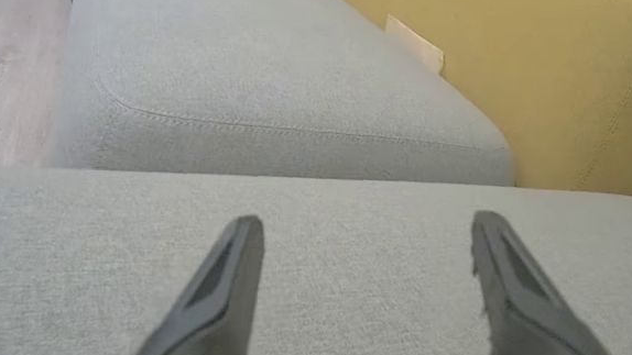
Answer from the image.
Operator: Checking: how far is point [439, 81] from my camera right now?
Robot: 0.849 m
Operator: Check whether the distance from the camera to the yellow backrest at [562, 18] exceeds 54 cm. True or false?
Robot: true
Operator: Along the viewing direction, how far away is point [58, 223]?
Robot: 0.290 m
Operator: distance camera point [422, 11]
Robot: 1.057 m
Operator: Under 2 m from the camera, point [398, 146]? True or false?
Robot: true
